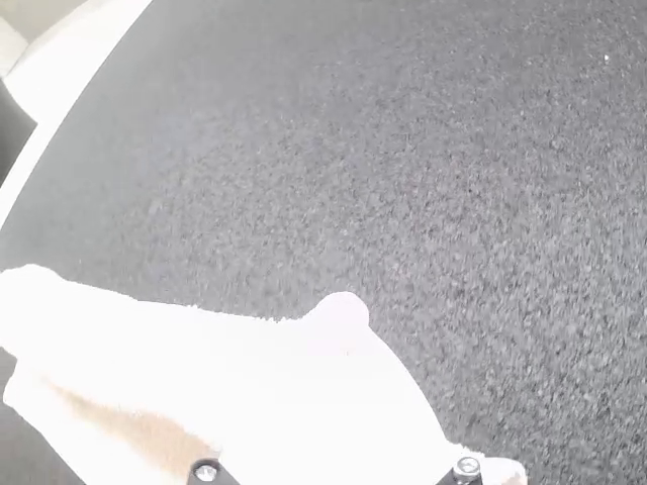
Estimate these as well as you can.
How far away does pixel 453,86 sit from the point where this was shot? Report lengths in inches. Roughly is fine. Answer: 12 in
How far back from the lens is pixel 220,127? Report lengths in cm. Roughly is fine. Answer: 43 cm
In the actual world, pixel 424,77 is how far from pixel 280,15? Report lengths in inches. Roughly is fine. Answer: 9 in
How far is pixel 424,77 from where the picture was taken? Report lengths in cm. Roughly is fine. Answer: 33 cm
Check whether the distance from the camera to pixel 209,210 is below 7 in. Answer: no
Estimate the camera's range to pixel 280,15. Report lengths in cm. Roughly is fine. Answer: 49 cm
